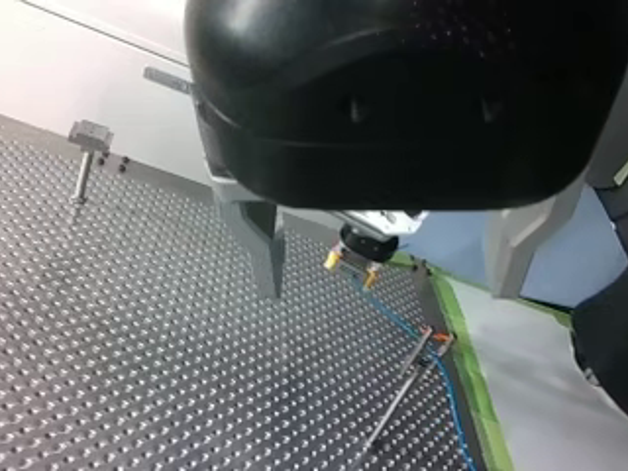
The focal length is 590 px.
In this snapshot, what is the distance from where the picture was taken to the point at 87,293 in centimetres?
66.1

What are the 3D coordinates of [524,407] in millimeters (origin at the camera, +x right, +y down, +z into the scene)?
(297, 242, 821)

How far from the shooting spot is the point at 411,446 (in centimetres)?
66.1

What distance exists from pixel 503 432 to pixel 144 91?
3.357 feet

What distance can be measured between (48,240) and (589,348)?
900 mm

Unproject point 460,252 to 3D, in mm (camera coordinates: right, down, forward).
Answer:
(282, 32, 1138)

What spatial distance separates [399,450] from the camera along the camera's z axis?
2.126 feet

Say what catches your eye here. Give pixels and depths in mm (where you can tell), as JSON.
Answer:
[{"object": "green tape", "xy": [470, 362], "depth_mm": 856}, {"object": "clip", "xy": [440, 340]}, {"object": "post", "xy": [399, 389]}]

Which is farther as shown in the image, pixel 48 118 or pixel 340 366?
pixel 48 118

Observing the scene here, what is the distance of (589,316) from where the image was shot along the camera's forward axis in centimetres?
109.1

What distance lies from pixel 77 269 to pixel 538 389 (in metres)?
0.661

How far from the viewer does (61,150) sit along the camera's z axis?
0.882 meters

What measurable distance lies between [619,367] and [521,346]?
18.5 cm

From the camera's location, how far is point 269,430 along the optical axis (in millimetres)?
600

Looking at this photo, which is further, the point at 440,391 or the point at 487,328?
the point at 487,328

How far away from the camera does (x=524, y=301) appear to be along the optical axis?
1.115 meters

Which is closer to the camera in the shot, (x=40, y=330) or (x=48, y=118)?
(x=40, y=330)

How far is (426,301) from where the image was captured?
952mm
